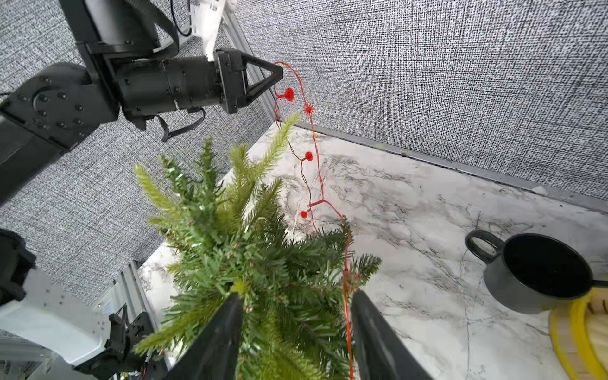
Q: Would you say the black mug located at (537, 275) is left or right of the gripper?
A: Right
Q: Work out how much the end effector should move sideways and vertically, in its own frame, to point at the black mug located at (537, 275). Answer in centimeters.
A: 36.3 centimeters right / 17.0 centimeters down
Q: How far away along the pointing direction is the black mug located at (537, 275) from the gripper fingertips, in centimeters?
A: 17.1 centimeters
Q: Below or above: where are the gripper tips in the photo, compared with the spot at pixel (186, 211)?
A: Below
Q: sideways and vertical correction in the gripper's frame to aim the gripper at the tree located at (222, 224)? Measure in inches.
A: 2.6 inches left / 0.9 inches down
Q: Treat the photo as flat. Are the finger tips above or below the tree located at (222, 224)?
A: Below
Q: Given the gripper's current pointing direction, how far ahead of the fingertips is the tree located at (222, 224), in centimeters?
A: 8.7 centimeters
